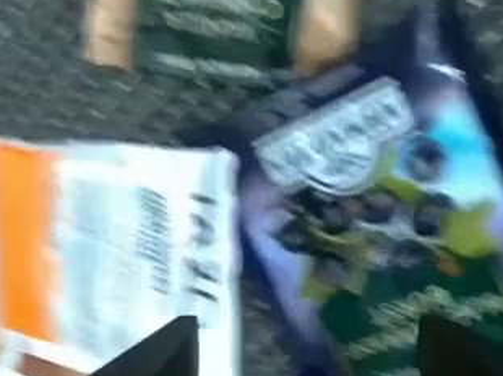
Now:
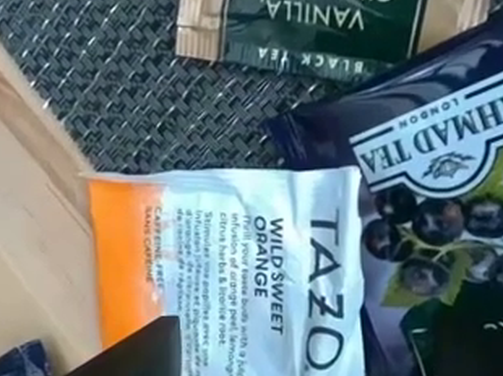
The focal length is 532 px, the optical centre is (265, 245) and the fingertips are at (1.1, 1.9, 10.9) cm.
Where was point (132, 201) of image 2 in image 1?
[34, 168]
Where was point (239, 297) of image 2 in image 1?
[126, 260]
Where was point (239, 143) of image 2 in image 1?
[141, 133]
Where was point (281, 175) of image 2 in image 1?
[168, 153]
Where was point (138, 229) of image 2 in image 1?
[40, 194]
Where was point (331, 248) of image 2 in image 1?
[211, 221]
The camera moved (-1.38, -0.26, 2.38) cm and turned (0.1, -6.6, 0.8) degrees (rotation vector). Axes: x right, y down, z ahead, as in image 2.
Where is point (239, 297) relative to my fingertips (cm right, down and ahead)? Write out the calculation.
Match in image 1: (126, 260)
Lens distortion: small
With the camera's turn undone = (126, 260) rotated by (-0.1, 6.6, -0.8) degrees = (190, 262)
Disparity in x = 190 - 239 = -49 px
Pixels from centre = 190 - 265 = -75 px
Depth = (focal length * move right - pixels from centre * move ahead) / disparity = (532 * (-1.38) - (-75) * 2.38) / (-49) = (-734.16 - (-178.5)) / (-49) = -555.66 / (-49) = 11.3 cm
Right of the camera = (x - centre x) * depth / focal length = (239 - 265) * 11.3 / 532 = -0.6 cm
Down from the camera = (y - centre y) * depth / focal length = (297 - 245) * 11.3 / 532 = 1.1 cm
From the fingertips = (right, down, depth) - fingertips = (-0.6, 1.1, 11.3) - (1.1, 1.9, 10.9) = (-1.7, -0.8, 0.4) cm
Would closing now pinch that exact spot? maybe
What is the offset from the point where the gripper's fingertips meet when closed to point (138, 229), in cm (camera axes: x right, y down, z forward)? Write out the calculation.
Match in image 1: (40, 194)
Lens distortion: too large to triangulate
Depth: about 13.4 cm
Right of the camera = (x - centre x) * depth / focal length = (138 - 265) * 13.4 / 532 = -3.2 cm
Down from the camera = (y - centre y) * depth / focal length = (229 - 245) * 13.4 / 532 = -0.4 cm
From the fingertips = (right, down, depth) - fingertips = (-3.2, -0.4, 13.4) - (1.1, 1.9, 10.9) = (-4.3, -2.3, 2.5) cm
Would closing now pinch that exact spot? no
